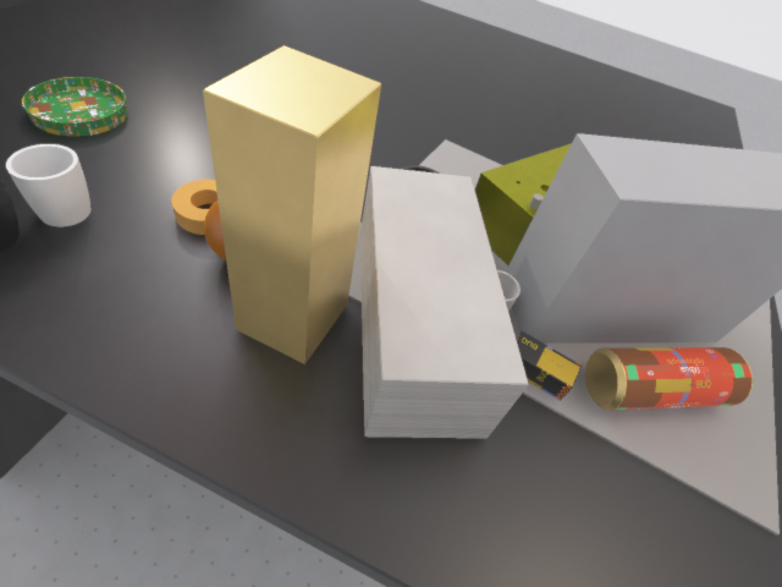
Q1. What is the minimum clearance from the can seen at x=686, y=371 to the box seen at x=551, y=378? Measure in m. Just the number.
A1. 0.010

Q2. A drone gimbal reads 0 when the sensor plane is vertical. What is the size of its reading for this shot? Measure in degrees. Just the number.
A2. 48

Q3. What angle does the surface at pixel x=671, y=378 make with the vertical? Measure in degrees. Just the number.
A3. 59

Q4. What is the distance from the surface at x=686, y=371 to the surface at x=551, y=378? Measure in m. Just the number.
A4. 0.111

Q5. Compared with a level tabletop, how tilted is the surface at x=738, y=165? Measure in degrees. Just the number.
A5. 0

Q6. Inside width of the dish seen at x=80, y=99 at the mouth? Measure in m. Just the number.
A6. 0.104

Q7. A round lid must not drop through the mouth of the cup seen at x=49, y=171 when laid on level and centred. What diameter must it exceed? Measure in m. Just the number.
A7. 0.048

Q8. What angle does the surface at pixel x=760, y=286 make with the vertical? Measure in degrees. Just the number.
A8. 0

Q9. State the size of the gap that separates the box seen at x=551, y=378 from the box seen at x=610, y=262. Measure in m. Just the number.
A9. 0.009

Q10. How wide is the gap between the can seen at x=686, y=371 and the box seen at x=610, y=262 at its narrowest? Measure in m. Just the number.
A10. 0.028

